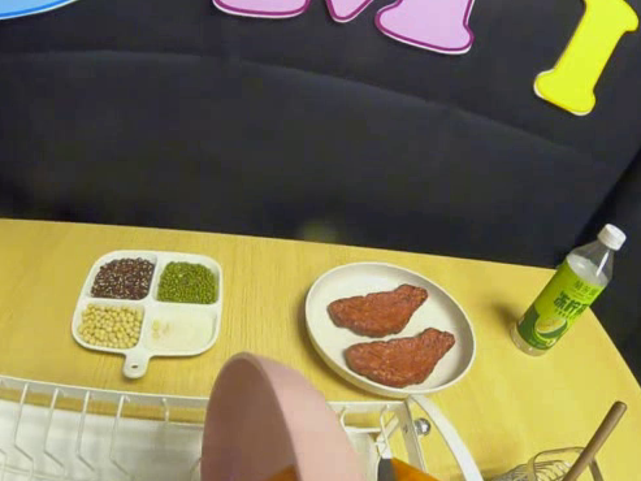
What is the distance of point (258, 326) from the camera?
1.426ft

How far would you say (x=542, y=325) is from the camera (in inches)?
17.74

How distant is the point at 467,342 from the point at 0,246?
0.610 metres

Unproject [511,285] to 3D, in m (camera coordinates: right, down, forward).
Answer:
(0.291, 0.073, 0.600)

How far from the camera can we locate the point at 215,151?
1.780 feet

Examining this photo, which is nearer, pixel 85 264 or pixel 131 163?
pixel 85 264

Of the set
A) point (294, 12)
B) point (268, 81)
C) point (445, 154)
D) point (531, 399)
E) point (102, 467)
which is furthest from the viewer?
point (445, 154)

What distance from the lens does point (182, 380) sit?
1.163 feet

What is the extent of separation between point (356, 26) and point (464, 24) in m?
0.152

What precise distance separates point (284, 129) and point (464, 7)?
31.5 cm

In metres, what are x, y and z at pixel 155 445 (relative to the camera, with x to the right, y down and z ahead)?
(-0.139, 0.184, 0.290)

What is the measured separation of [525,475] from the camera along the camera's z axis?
243 mm

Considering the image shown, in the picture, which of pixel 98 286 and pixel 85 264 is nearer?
pixel 98 286

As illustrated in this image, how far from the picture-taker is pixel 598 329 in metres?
0.547

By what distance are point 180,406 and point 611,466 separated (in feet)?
1.518

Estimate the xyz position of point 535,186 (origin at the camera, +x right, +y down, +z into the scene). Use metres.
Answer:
(0.392, -0.126, 0.715)

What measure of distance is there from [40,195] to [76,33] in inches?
10.48

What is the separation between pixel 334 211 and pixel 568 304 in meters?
0.369

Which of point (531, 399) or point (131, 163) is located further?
point (131, 163)

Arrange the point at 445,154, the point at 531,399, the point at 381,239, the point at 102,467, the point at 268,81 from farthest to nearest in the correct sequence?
the point at 381,239 → the point at 445,154 → the point at 268,81 → the point at 531,399 → the point at 102,467

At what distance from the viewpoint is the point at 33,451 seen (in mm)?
250

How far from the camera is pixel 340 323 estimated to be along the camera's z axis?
0.448 meters

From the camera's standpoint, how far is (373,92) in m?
0.536
